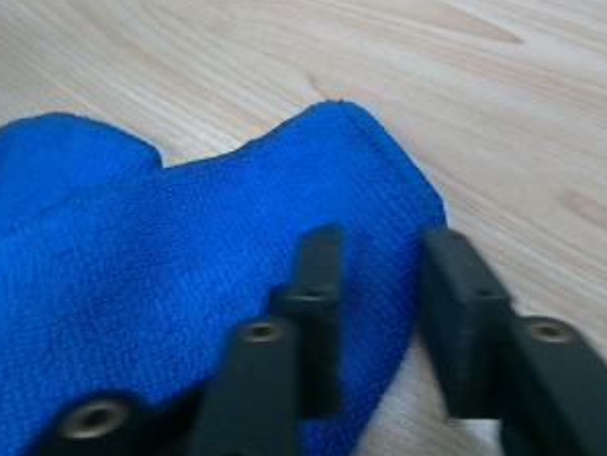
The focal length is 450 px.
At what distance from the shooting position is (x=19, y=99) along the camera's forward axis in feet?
0.565

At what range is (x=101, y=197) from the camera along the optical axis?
0.102 meters

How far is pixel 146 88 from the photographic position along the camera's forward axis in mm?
165

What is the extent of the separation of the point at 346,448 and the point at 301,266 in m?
0.037

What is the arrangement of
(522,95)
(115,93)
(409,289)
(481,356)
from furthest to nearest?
(115,93) → (522,95) → (409,289) → (481,356)

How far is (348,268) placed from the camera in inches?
3.69

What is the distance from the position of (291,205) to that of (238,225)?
0.013 meters

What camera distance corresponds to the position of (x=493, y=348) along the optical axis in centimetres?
6.9

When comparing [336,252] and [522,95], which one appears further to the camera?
[522,95]

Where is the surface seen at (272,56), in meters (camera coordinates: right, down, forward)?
(-0.011, -0.063, 0.164)

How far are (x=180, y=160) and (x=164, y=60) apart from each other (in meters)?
0.048

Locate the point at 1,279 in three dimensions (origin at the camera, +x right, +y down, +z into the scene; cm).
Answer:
(-5.8, 1.0, 9.1)

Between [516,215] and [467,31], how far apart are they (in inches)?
2.99

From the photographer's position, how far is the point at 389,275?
0.302ft

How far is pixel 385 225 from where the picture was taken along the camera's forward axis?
0.096 meters

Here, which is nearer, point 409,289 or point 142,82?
point 409,289

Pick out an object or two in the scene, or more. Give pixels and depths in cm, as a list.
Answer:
- cloth (115, 264): 9.7 cm

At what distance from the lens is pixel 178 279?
0.323 feet
